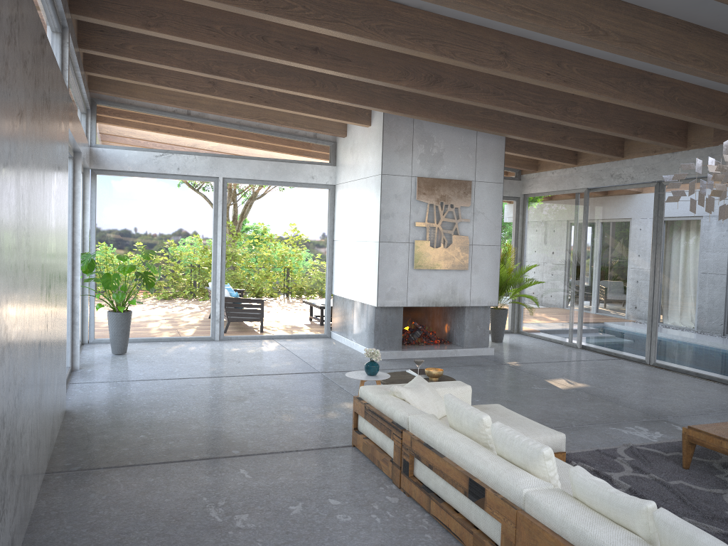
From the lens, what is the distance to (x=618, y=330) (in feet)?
33.1

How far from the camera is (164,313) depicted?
10148 mm

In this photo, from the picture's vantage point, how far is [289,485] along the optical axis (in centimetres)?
436

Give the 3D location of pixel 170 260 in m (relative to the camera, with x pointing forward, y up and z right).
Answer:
(9.60, 0.19, -2.94)

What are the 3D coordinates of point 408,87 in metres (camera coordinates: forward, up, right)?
(7.18, 2.11, 0.51)

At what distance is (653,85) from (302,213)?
5874 millimetres

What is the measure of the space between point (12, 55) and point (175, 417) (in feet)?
12.5

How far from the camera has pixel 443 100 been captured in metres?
8.64

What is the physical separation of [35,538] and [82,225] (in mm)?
6860

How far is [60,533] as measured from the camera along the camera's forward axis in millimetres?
3560

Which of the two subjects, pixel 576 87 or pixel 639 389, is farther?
pixel 639 389

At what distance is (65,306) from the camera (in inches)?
231

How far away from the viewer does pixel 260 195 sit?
10.6 metres

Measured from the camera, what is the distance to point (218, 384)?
7.27m

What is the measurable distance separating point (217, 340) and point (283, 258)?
1.75 m

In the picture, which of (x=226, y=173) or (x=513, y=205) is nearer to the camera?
(x=226, y=173)

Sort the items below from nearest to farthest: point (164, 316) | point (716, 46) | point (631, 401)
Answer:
point (716, 46) < point (631, 401) < point (164, 316)

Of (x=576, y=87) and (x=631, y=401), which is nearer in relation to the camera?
(x=576, y=87)

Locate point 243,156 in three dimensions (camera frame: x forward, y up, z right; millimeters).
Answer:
(10403, 1930, -1988)

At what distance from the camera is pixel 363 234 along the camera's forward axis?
967 centimetres

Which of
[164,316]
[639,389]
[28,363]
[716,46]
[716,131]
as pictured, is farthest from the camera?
[164,316]

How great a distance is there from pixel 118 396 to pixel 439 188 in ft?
17.2

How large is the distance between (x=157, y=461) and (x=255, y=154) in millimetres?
6689
